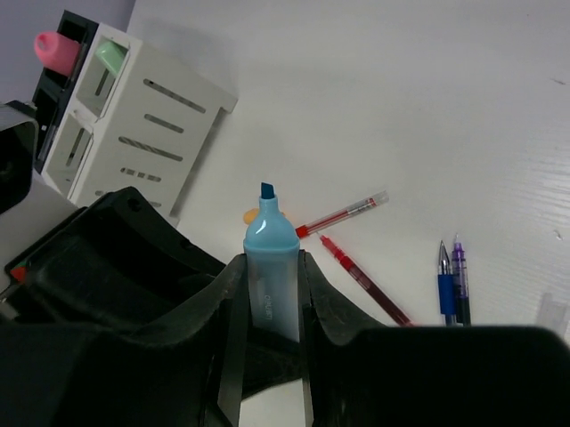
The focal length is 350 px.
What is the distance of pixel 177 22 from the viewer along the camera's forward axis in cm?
52.4

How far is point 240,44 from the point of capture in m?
0.435

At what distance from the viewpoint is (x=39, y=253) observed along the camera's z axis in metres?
0.135

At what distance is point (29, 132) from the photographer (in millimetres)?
137

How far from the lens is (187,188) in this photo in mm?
452

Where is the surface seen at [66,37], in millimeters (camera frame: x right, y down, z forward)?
(-256, -208, 404)

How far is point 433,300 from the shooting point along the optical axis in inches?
10.51

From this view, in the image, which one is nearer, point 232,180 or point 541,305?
point 541,305

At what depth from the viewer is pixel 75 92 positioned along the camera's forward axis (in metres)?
0.384

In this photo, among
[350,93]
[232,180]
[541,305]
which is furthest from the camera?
[232,180]

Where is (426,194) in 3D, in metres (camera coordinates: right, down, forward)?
(0.112, -0.018, 0.281)

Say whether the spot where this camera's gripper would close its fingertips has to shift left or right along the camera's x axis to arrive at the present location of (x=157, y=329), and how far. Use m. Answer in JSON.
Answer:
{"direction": "left", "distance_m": 0.022}

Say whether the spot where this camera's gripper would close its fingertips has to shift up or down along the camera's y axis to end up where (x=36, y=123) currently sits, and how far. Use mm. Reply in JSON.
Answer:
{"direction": "up", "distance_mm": 56}

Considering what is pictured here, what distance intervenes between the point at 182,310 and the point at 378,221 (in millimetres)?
238

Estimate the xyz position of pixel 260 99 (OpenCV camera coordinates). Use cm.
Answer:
(-3.0, -13.4, 40.2)

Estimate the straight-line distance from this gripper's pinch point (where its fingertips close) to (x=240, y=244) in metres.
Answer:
0.244

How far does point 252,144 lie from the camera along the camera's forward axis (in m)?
0.399

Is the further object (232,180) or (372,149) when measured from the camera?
(232,180)

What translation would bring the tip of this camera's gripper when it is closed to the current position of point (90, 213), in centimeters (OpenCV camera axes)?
(-8.4, -2.0, 1.0)

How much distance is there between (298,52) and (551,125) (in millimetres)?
248

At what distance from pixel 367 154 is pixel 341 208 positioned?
0.054 meters

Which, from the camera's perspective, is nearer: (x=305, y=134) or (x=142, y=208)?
(x=142, y=208)

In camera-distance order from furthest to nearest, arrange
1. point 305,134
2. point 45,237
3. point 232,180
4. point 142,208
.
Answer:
point 232,180 → point 305,134 → point 142,208 → point 45,237

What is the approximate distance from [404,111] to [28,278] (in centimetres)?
28.6

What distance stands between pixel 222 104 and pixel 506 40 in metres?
0.283

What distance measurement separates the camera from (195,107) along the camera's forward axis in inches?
15.26

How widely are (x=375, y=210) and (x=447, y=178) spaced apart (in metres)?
0.063
